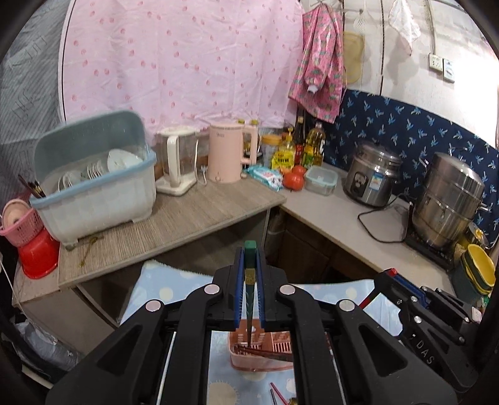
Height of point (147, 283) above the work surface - 0 inches.
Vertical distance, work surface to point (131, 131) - 11 inches.
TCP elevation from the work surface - 11 inches.
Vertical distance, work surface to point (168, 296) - 0 inches.
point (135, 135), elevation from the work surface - 11 inches.
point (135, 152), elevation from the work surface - 8 inches.
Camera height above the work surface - 15 inches.
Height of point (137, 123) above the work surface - 12 inches.
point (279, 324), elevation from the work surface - 13 inches.
